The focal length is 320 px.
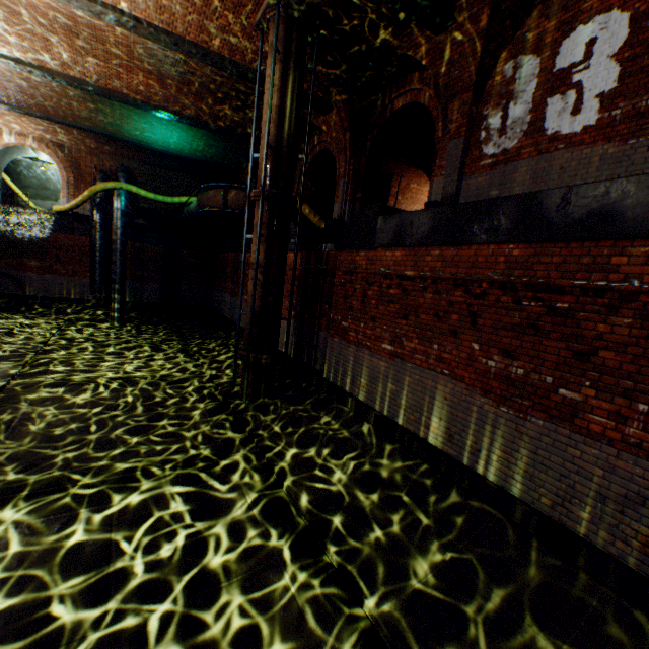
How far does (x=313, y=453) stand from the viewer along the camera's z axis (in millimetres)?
6496

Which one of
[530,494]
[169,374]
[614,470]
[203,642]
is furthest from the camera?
[169,374]

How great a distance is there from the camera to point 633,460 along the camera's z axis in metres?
3.58

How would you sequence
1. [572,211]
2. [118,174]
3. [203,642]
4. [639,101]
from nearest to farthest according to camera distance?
1. [203,642]
2. [572,211]
3. [639,101]
4. [118,174]

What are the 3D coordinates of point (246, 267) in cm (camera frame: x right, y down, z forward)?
(-368, -271, 1538)

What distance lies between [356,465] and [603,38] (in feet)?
28.8

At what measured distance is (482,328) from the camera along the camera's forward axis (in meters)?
5.13

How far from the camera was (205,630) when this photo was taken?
137 inches

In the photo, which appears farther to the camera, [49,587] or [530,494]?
[530,494]

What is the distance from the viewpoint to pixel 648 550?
3455mm

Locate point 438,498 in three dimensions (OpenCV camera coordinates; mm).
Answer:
(1767, 2694, 5027)

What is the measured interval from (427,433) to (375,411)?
1.37 metres

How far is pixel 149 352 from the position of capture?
1346 cm

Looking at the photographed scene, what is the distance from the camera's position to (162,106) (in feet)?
42.1

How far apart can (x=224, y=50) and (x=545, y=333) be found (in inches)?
426

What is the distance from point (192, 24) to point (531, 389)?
37.3 feet

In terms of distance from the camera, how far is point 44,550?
4.16 meters

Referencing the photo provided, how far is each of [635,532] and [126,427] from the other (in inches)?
347

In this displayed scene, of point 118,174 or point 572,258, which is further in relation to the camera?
point 118,174

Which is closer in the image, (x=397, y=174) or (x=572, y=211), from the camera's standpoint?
(x=572, y=211)

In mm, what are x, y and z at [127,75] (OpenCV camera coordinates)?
(-6881, -8685, 11320)

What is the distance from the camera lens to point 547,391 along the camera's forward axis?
14.2ft

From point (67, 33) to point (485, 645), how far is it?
16.4m
